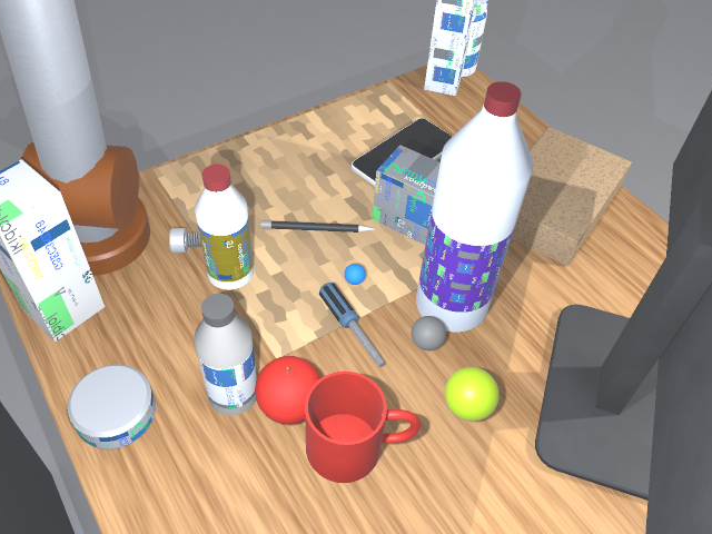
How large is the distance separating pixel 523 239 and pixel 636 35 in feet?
6.20

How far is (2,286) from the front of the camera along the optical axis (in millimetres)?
857

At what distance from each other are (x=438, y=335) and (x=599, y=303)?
8.78 inches

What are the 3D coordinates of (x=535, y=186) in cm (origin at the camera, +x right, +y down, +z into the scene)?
(23.5, -10.5, 93.7)

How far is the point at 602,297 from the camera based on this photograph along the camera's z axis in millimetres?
888

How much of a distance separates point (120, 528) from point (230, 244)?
31.7cm

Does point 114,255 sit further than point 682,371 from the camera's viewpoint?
Yes

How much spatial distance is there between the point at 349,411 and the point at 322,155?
1.370 ft

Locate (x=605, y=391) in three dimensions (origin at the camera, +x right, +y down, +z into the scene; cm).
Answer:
(26.1, 13.0, 75.3)

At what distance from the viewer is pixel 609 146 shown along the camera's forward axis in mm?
2105

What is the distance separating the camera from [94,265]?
85.5 centimetres

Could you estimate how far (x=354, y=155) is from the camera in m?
1.03

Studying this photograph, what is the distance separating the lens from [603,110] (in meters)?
2.21

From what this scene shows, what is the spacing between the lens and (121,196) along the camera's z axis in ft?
2.71

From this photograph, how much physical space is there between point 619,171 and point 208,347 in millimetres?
606

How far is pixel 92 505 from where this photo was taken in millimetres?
694

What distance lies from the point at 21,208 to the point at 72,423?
0.22 m

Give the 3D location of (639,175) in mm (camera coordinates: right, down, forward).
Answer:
(798, -259, 2031)

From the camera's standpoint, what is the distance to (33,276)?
72.9cm
